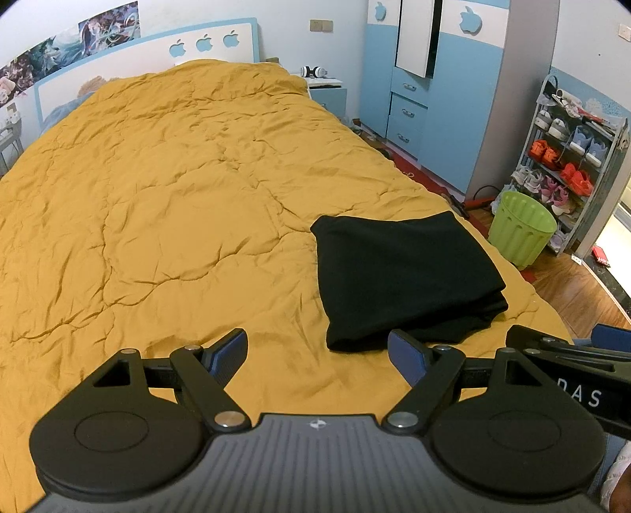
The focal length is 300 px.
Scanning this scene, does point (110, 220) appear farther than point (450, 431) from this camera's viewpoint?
Yes

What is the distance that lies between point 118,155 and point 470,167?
4.936 ft

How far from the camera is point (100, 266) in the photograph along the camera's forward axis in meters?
0.406

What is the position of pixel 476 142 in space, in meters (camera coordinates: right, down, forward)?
(0.767, -0.580, 1.187)

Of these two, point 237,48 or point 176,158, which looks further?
point 237,48

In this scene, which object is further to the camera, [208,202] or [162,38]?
[162,38]

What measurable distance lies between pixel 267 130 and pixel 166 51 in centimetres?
121.7

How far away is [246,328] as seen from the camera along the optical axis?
0.316 metres

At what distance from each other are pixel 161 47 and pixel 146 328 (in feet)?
5.738

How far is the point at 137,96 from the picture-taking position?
1023mm

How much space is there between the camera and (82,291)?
368 millimetres

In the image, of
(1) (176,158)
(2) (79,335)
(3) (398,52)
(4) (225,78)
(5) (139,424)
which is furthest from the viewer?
(3) (398,52)

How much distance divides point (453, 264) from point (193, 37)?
1835 mm

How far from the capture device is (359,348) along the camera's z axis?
0.291m

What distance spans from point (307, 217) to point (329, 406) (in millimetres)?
307

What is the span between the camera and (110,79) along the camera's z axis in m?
1.175

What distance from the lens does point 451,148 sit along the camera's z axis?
4.443ft

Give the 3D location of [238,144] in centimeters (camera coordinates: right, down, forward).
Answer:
(-20.6, -31.0, 71.1)

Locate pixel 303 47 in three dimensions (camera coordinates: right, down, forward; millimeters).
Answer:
(-89, -1417, 1576)

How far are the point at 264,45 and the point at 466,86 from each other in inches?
48.36

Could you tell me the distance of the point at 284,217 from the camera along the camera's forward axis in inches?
18.86

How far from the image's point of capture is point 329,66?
1741mm

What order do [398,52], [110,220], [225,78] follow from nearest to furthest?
[110,220]
[225,78]
[398,52]
